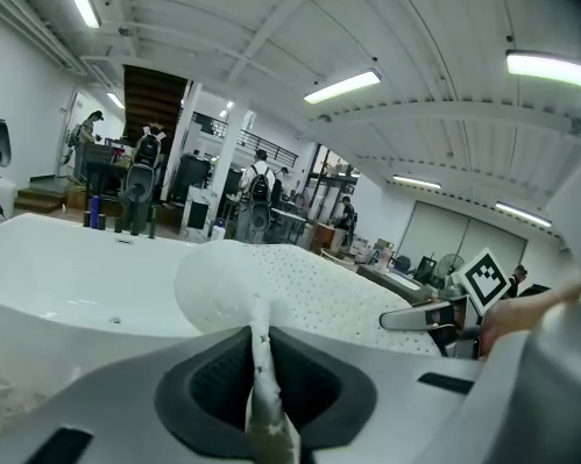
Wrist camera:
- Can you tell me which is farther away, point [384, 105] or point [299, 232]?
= point [299, 232]
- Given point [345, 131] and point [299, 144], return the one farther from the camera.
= point [299, 144]
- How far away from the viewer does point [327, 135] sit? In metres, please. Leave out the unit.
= 3.81
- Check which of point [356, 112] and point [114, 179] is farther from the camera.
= point [356, 112]
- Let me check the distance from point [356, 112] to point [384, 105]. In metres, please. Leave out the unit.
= 0.51
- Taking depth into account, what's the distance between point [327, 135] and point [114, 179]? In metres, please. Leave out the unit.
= 4.29
